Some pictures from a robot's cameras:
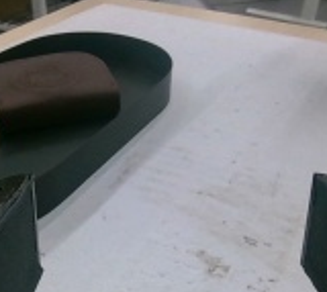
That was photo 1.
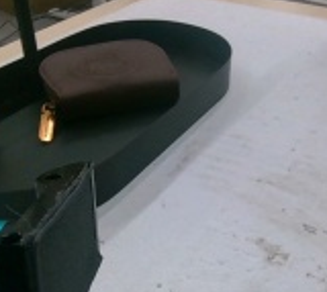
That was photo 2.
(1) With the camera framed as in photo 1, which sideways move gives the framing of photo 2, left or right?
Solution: left
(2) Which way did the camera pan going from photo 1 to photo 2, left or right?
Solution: left
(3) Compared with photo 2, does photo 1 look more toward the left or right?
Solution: right
